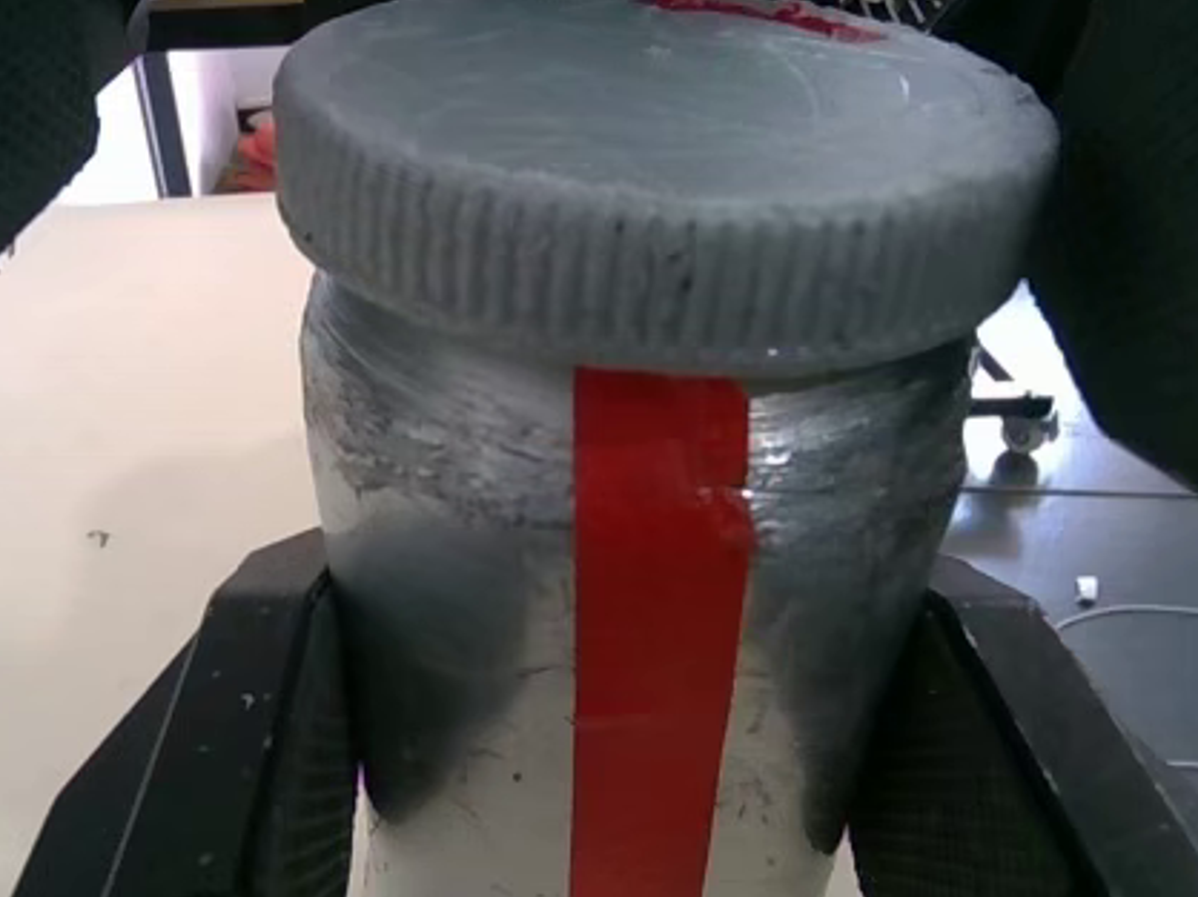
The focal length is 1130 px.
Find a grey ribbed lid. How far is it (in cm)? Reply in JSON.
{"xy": [606, 176], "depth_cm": 5.6}
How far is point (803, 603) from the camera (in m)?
0.066
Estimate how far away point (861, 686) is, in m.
0.074
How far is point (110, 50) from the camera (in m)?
0.072
